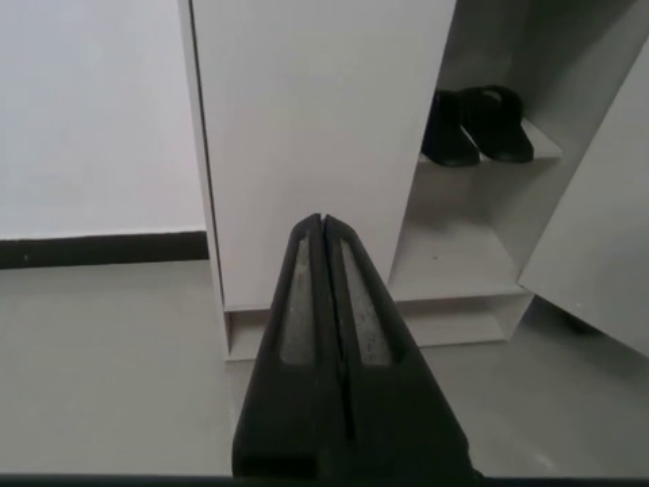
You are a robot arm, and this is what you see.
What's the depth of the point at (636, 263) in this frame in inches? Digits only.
25.1
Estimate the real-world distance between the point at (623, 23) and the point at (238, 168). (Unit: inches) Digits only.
20.0
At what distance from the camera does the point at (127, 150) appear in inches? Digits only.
30.8
